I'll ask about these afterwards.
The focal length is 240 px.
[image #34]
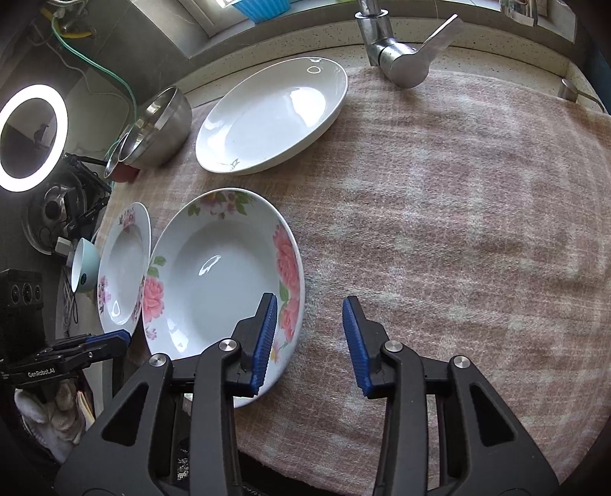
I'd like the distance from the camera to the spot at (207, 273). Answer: approx. 20.6 centimeters
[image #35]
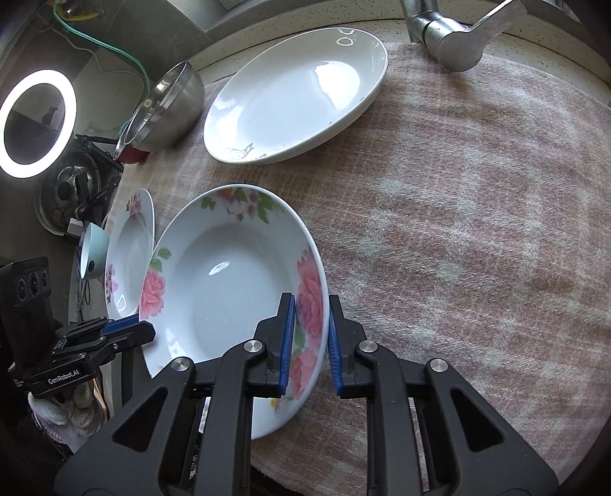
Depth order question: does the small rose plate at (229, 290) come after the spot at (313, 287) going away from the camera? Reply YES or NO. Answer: YES
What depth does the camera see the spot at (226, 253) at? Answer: approx. 17.5 centimeters
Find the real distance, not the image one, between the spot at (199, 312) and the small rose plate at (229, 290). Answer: approx. 4.0 centimeters
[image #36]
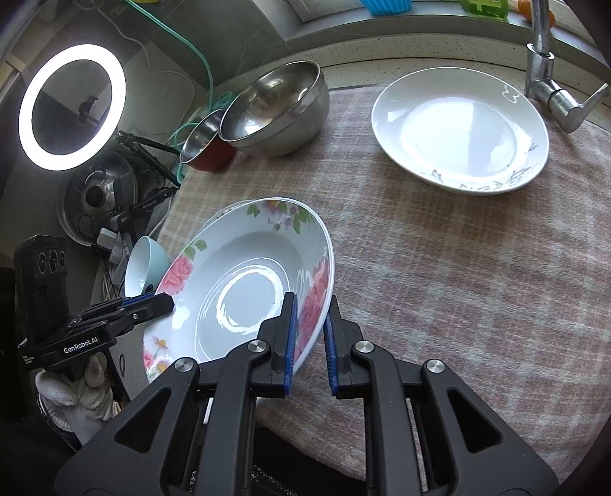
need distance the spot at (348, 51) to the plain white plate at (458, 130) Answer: approx. 30.3 centimeters
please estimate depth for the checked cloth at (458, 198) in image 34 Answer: approx. 14.4 centimeters
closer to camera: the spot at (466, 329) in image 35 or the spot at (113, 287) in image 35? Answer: the spot at (466, 329) in image 35
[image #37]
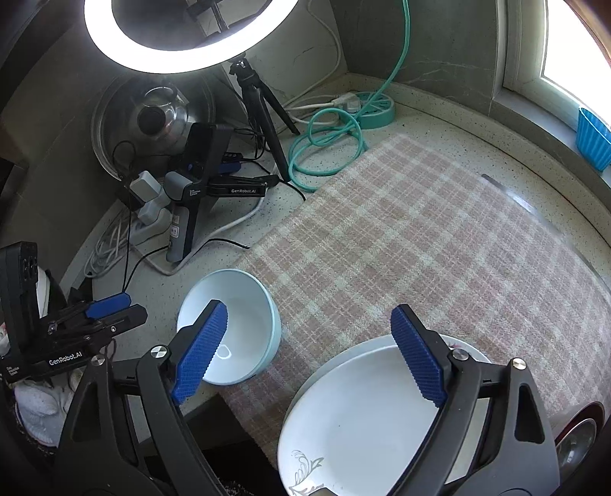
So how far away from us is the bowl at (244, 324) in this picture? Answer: approx. 21.8 centimeters
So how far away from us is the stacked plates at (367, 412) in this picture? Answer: approx. 16.1 centimeters
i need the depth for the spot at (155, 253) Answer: approx. 38.8 centimeters
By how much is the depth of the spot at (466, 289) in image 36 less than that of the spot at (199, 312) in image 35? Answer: 3.3 centimeters
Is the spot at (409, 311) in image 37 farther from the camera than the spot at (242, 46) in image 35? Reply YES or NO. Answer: NO
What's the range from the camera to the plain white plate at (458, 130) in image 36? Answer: approx. 18.2 centimeters
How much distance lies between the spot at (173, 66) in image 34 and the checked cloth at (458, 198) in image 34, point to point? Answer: approx. 66.5 centimeters
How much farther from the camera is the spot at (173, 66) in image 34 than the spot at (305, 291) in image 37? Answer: 15.7 centimeters
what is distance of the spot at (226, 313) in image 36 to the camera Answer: approx. 17.9 centimeters
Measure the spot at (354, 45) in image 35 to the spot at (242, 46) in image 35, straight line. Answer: approx. 35.2 centimeters
